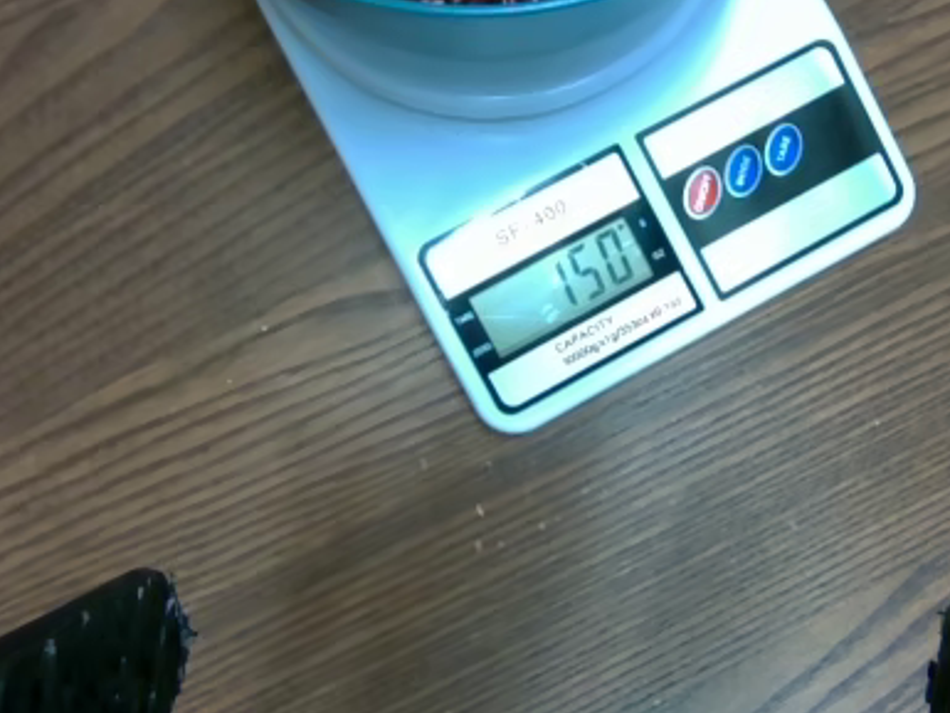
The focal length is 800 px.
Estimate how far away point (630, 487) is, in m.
0.250
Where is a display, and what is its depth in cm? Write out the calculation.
Pixel: (590, 270)
Edge pixels: (485, 326), (638, 247)
Apparent size = √((638 − 485)² + (326 − 247)²) = 172 px
Physical size ≈ 5.1 cm
Distance = focal length × physical size ÷ apparent size = 800 × 5.1 ÷ 172 = 23.7 cm
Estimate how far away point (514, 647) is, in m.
0.244
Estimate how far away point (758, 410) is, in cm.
25.4
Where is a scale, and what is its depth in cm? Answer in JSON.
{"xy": [613, 198], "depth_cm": 23.7}
